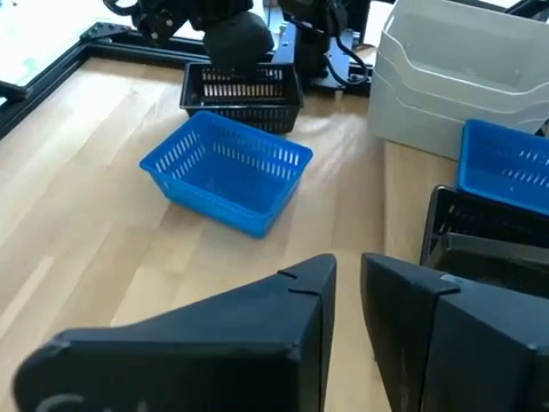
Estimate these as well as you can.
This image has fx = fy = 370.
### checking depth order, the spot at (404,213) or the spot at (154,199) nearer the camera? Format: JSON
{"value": "spot at (404,213)"}

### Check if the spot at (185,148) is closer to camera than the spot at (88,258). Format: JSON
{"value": false}

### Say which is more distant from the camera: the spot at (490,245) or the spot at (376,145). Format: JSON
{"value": "spot at (376,145)"}

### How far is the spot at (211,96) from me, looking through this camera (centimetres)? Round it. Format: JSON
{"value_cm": 60}

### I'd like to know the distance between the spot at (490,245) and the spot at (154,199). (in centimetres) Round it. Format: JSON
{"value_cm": 38}

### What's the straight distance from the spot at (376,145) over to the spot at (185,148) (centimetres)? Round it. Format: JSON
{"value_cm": 28}

